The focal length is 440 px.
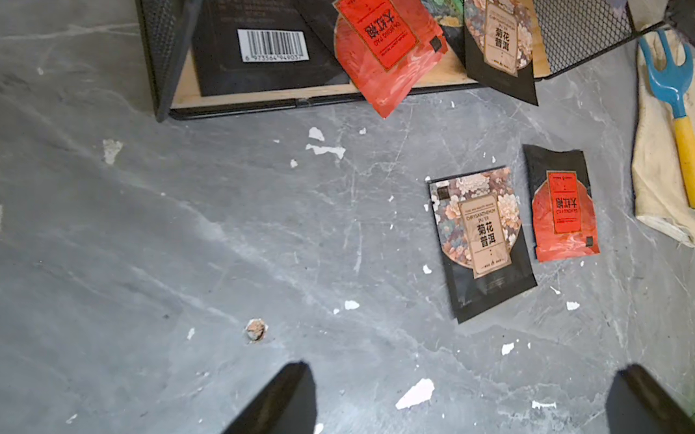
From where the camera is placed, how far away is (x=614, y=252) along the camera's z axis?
0.376 metres

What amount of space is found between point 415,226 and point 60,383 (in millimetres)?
179

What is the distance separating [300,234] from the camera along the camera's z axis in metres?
0.261

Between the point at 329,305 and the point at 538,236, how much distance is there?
176mm

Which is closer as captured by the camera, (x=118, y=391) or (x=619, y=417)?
(x=619, y=417)

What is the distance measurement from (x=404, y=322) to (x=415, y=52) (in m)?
0.161

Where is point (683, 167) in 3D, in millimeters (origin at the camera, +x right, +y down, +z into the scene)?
(384, -48, 425)

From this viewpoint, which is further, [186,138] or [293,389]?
[186,138]

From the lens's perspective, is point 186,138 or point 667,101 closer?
point 186,138

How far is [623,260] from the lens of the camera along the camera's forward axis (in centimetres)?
38.1

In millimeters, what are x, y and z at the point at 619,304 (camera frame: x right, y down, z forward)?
(250, 78, 372)

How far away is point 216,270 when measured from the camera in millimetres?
245

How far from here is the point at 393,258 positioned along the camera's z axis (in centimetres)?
28.3

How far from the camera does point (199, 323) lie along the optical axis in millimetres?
240

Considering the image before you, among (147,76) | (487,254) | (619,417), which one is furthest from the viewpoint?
(487,254)

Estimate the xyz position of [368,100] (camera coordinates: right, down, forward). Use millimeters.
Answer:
(14, -67, 263)

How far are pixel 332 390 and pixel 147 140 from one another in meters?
0.154

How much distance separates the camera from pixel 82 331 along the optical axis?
22.4cm

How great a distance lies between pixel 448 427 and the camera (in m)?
0.290

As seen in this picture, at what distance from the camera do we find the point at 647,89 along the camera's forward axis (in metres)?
0.420

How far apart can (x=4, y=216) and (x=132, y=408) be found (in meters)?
0.091

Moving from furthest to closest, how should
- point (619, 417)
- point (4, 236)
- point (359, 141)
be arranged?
point (359, 141)
point (4, 236)
point (619, 417)

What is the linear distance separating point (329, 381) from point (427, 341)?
0.065m
